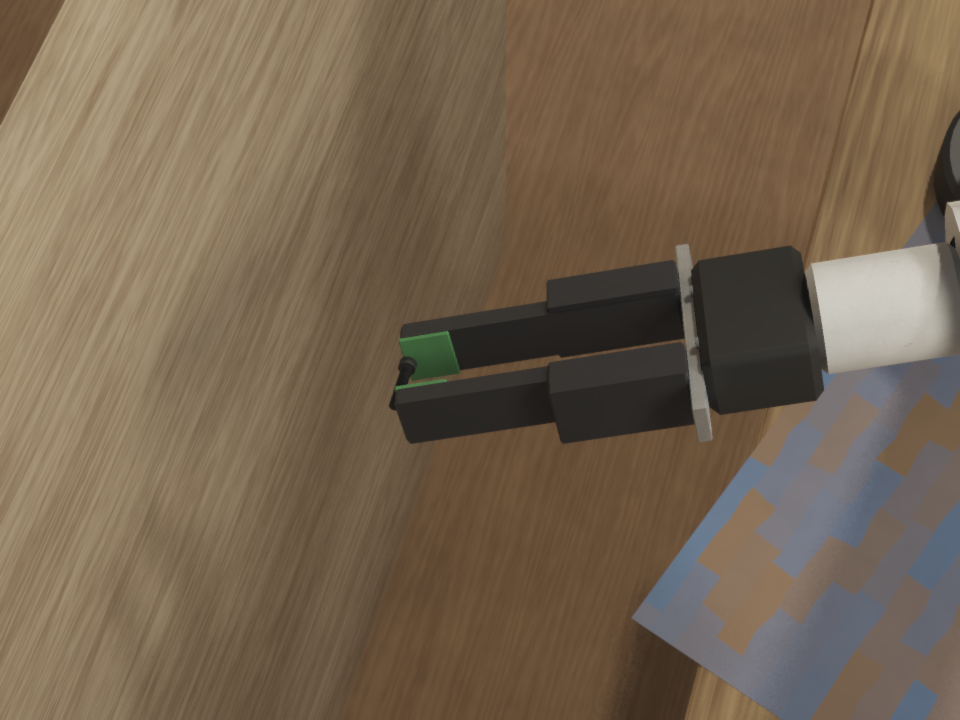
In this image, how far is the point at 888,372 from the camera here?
1.145m

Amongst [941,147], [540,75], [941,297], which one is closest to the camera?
[941,297]

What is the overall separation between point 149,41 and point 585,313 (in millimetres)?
222

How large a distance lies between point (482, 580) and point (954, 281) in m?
1.060

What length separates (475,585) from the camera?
5.762 ft

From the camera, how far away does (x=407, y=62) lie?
1.280 metres

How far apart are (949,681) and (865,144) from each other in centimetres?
37.0

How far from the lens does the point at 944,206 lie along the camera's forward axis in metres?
1.187

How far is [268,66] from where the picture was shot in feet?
3.188

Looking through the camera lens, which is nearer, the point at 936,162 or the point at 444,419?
the point at 444,419

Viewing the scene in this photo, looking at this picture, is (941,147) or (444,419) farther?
(941,147)

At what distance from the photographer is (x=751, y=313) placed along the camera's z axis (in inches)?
30.01

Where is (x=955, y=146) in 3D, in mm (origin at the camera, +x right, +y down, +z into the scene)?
(304, -137, 1182)

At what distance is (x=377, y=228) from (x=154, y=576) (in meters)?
0.393

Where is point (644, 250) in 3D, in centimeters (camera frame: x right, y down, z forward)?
(17.2, -11.4, 192.9)

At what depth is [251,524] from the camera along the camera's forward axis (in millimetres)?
1188

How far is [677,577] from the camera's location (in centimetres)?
108.3
